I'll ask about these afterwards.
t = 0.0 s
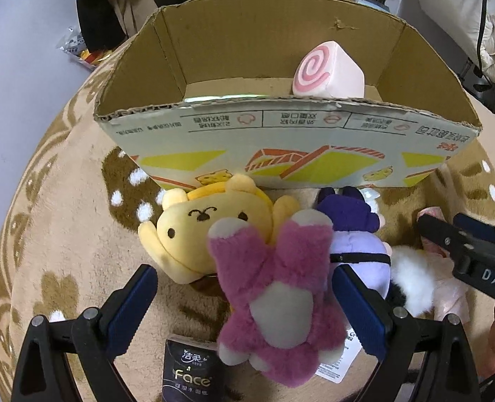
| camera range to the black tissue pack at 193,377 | 4.5 inches. |
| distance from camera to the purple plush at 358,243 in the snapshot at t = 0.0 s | 4.9 inches. |
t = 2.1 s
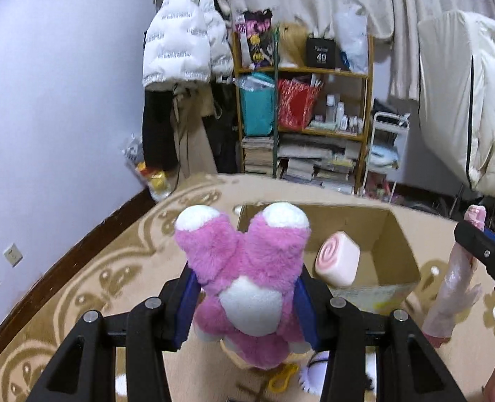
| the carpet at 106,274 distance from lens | 14.1 inches. |
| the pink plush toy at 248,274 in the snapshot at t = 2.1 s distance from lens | 3.9 inches. |
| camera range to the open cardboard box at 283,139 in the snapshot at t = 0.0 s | 4.3 inches. |
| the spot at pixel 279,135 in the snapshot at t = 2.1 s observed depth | 46.5 inches. |
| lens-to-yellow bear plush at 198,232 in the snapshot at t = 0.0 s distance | 5.2 inches. |
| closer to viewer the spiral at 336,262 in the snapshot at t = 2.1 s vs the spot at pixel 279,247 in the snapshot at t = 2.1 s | The spot at pixel 279,247 in the snapshot at t = 2.1 s. |
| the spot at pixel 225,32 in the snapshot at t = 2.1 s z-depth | 32.8 inches. |
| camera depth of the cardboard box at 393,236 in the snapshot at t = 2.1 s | 11.3 inches. |
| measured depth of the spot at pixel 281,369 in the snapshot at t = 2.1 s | 8.4 inches. |
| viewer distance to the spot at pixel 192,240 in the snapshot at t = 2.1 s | 3.8 inches. |
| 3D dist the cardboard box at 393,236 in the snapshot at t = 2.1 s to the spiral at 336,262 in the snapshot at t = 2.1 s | 4.2 inches. |
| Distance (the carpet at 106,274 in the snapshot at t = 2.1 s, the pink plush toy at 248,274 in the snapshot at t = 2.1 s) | 15.8 inches. |
